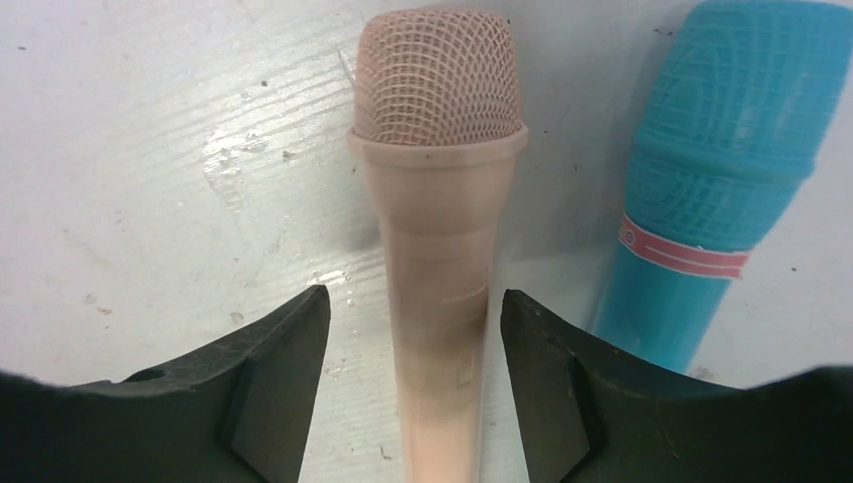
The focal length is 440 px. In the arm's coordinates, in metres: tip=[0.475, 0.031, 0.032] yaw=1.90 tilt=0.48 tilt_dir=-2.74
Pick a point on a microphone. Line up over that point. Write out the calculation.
Microphone: at (753, 70)
Where the gripper would land: (414, 294)
Offset right in the image ≈ 0.081 m
Offset up in the image ≈ 0.073 m
Image right, in the arm's axes = (cos(yaw), sin(yaw)) = (cos(1.90), sin(1.90)) = (-0.323, 0.946)
Image up, in the arm's axes = (-sin(yaw), cos(yaw)) = (-0.946, -0.323)
Move = offset right × image right + offset up × image up = 0.081 × (-0.323, 0.946) + 0.073 × (-0.946, -0.323) = (-0.095, 0.053) m
Target = tip + move = (0.475, 0.031) + (-0.095, 0.053) = (0.380, 0.084) m
Distance to move = √((-0.095)² + 0.053²) = 0.109 m
Lined up before the move (within 0.02 m)? 0.109 ≥ 0.02, so no
